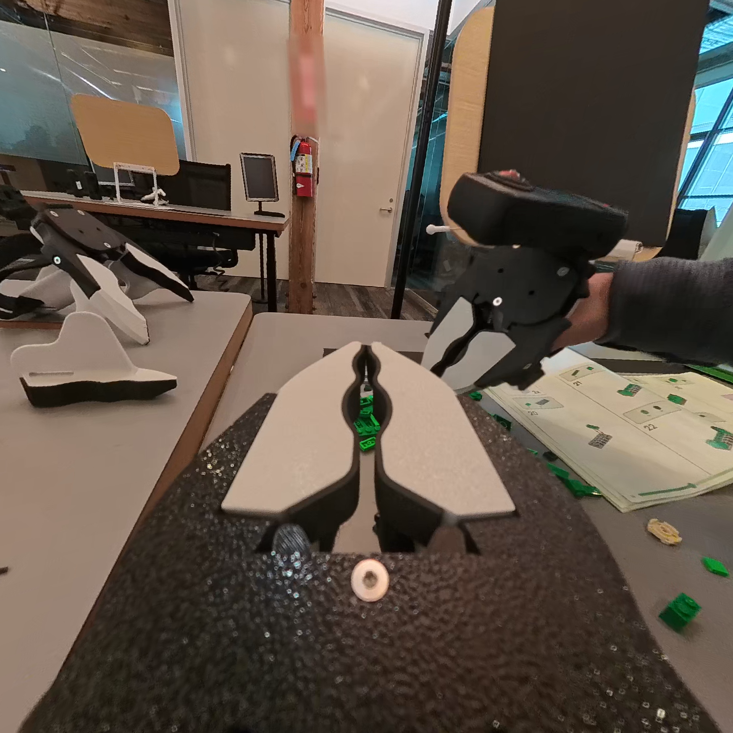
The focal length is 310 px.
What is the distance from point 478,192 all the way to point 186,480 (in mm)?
166

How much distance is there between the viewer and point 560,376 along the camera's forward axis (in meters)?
0.384

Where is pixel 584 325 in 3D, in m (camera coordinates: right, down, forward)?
(0.163, -0.031, 0.229)

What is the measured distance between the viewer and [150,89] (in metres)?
2.781

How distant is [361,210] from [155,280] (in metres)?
3.602

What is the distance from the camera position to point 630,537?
19.8 centimetres

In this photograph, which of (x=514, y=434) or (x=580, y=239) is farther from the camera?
(x=514, y=434)

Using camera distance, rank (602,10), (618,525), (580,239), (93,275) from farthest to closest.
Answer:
1. (602,10)
2. (93,275)
3. (618,525)
4. (580,239)

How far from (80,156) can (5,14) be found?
3.075ft

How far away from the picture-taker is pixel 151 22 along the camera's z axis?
259.6cm

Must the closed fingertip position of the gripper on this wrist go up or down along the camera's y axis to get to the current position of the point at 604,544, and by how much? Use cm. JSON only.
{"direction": "down", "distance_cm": 4.3}

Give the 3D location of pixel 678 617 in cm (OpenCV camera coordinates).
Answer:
(15.2, 12.3, 15.0)

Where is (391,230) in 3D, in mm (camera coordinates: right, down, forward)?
(297, -1643, 3712)

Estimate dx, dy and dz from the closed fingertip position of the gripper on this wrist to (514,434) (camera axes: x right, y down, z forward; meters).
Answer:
(0.138, 0.072, 0.142)

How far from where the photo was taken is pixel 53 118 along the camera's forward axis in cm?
276.2

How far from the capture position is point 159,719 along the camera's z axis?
3.7cm

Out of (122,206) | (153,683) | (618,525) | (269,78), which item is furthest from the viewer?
(269,78)

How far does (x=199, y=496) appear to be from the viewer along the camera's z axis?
6.6 cm

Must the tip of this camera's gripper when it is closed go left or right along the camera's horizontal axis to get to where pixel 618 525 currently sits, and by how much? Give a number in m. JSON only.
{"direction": "right", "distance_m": 0.168}

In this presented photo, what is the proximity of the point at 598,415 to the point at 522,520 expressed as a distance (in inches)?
13.18

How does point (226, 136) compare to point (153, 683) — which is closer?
point (153, 683)

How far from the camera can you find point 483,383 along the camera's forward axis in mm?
225

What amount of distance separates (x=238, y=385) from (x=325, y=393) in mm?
236

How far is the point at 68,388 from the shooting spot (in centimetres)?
20.0

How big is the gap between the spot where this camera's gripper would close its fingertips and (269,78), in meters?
3.940

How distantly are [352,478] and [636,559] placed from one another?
0.220m

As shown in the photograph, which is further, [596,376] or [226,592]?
[596,376]
